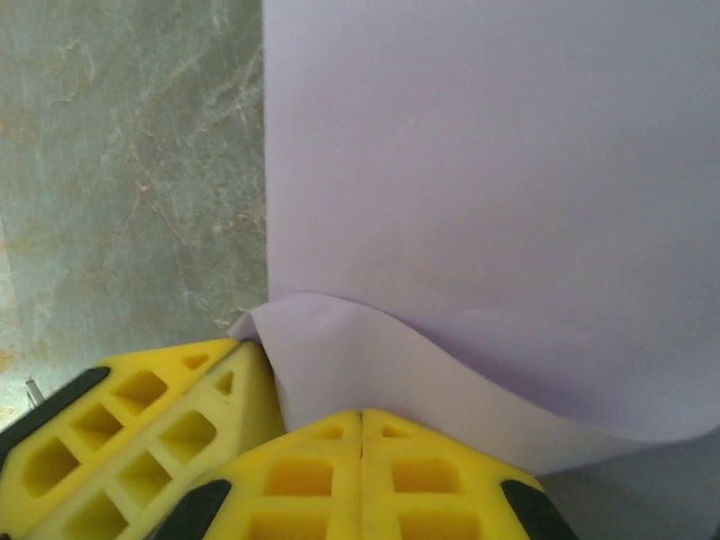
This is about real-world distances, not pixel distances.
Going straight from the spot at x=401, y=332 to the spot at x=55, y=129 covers 27.6 centimeters.
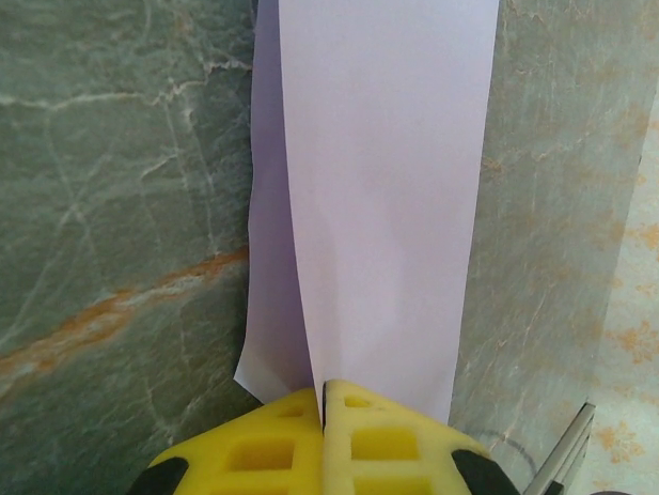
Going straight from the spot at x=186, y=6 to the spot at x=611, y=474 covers 71.8 centimeters.
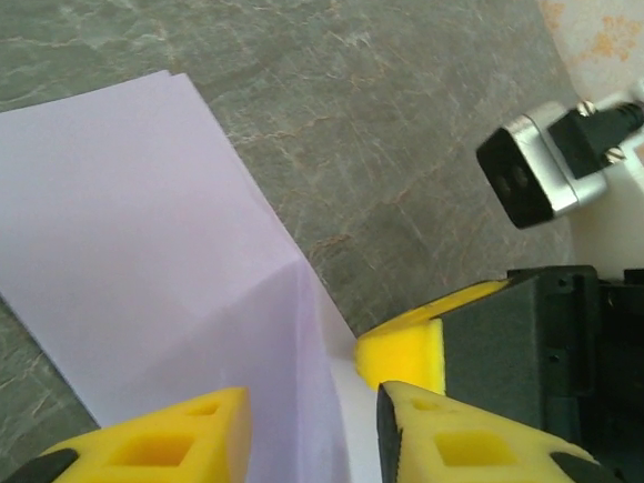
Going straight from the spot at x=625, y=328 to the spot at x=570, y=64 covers 55.7 centimeters.
